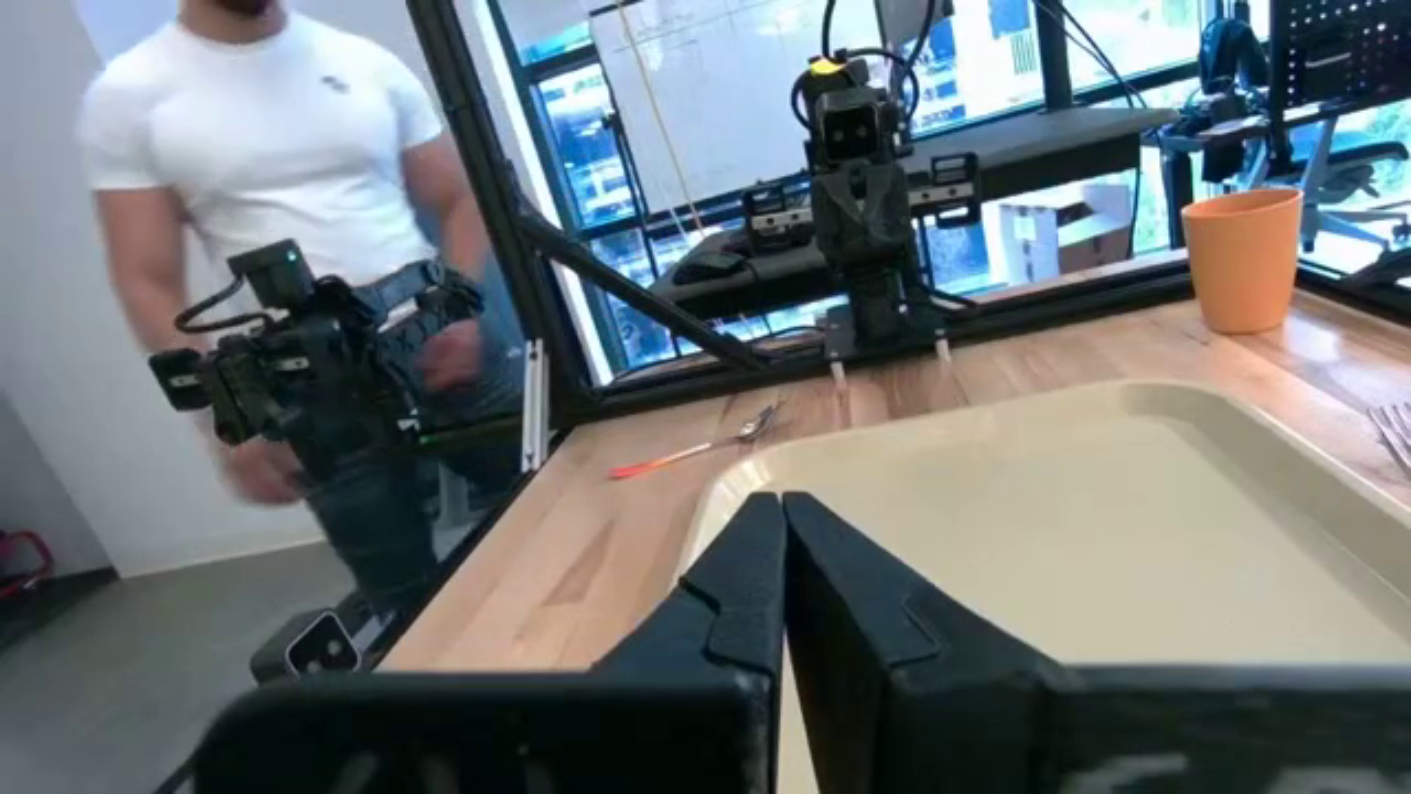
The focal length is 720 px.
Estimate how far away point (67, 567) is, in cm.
283.3
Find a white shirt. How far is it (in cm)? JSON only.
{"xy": [267, 124], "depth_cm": 83.2}
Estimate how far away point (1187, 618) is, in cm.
31.8
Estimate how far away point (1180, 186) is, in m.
2.544
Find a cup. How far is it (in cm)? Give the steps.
Pixel: (1242, 223)
Endpoints: (1242, 192), (1242, 331)
Span in pixels = 331 - 192 = 139 px
Real span: about 11.2 cm
Distance = focal length * real span / span in pixels = 720 * 11.2 / 139 = 58.0 cm
